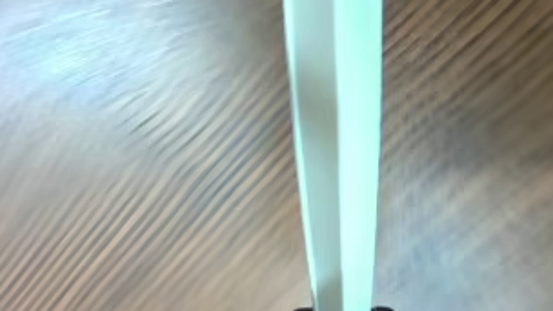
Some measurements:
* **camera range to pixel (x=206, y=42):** 4.4 inches.
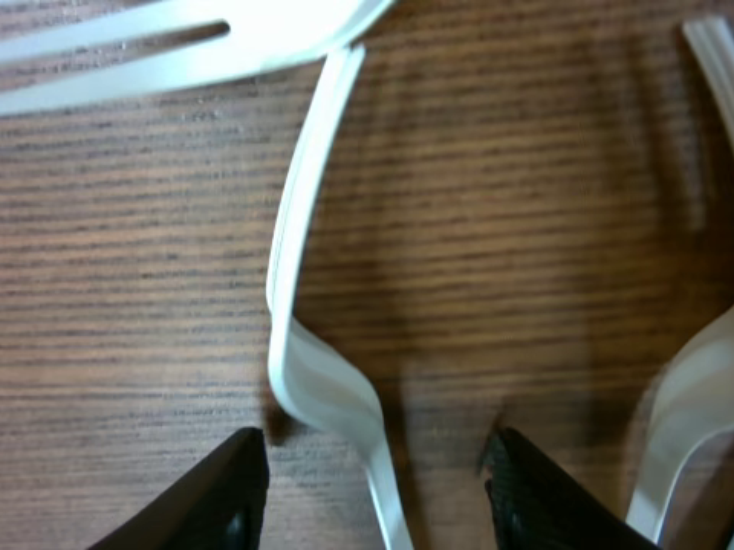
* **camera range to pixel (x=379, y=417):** 3.9 inches.
